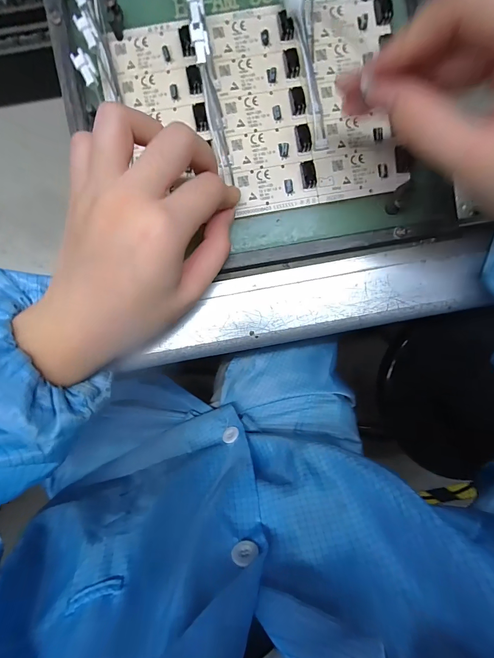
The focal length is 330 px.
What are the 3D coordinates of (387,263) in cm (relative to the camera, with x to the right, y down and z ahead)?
(9.4, -4.4, 22.2)

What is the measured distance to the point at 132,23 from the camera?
0.684 feet

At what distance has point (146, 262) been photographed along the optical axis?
0.155m

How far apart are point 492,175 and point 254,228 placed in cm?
12.9

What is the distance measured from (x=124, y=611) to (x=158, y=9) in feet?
1.256

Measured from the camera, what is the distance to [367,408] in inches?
31.97

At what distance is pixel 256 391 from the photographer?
1.374ft

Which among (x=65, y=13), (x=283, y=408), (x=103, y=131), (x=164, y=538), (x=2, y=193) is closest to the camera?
(x=103, y=131)

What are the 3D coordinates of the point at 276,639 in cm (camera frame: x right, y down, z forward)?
(1.6, 17.4, 18.4)

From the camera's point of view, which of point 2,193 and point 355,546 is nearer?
point 355,546

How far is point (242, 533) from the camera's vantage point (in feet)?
0.851

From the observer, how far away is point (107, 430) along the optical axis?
0.455 m

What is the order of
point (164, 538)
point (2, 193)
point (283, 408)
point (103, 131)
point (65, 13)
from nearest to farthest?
1. point (103, 131)
2. point (65, 13)
3. point (164, 538)
4. point (2, 193)
5. point (283, 408)

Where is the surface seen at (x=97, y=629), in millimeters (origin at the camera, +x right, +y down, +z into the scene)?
(-87, 176, 188)

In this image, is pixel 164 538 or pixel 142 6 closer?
pixel 142 6

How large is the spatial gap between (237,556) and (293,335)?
0.167m

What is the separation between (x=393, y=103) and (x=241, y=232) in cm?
10.8

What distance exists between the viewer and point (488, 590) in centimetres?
17.2

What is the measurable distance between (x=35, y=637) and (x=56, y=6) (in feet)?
1.271

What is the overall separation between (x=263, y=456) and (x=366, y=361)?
0.562m

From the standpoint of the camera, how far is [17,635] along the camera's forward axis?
7.45 inches

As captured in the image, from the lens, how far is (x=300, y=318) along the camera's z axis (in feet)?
0.720
